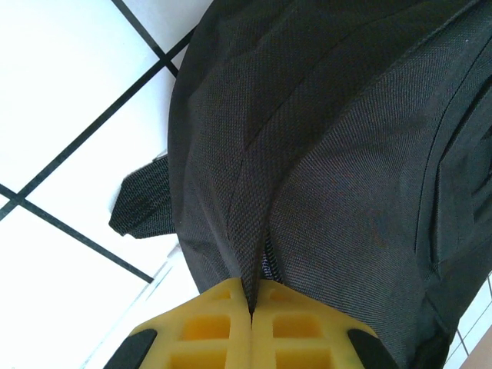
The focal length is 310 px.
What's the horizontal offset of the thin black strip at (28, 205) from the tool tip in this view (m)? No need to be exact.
0.11 m to the left
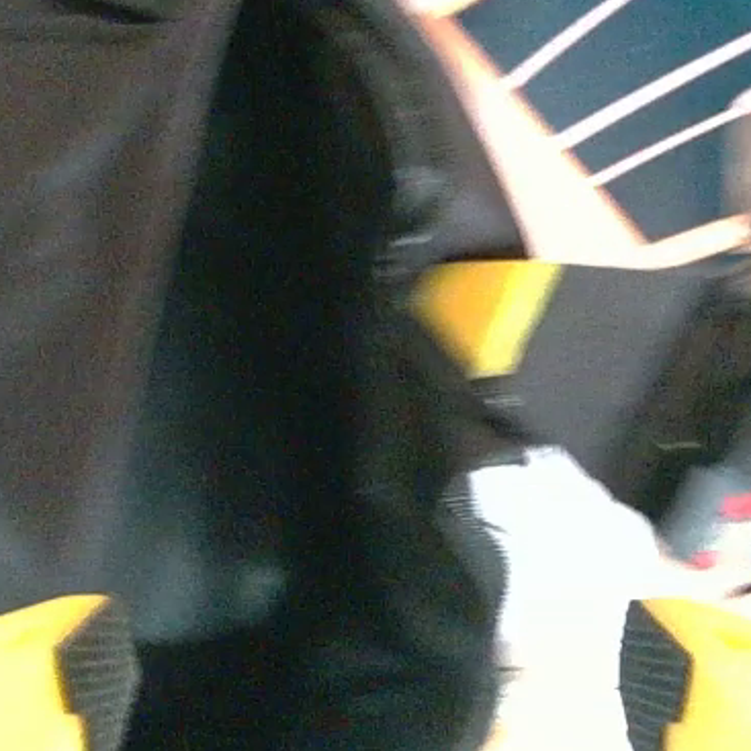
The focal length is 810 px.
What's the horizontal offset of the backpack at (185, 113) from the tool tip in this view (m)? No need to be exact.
0.04 m to the left
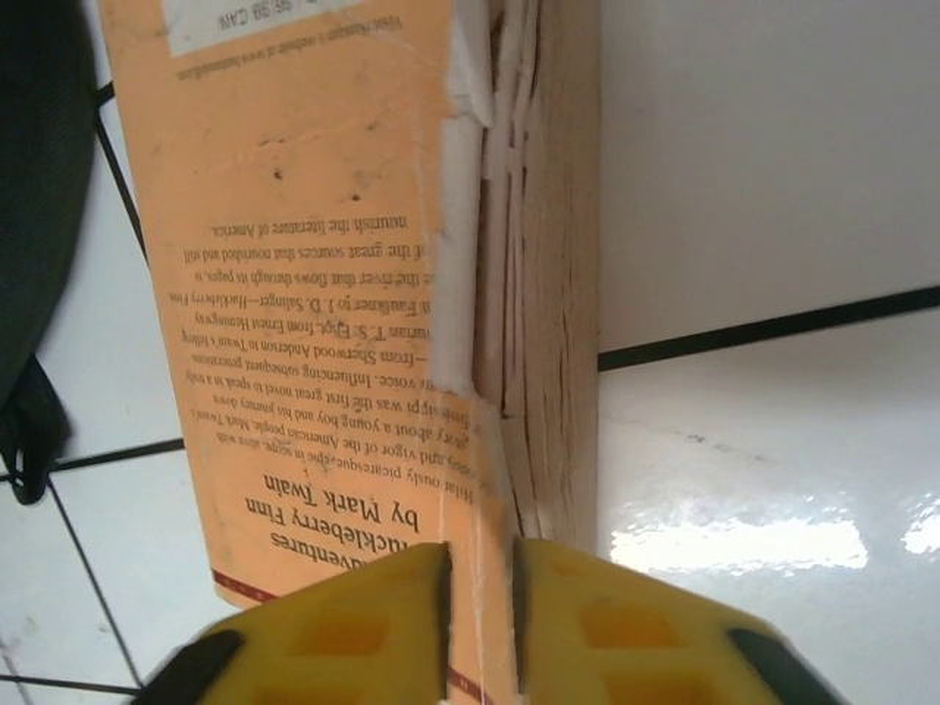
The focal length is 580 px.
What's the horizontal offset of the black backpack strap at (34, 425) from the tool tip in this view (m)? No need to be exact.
0.16 m to the left
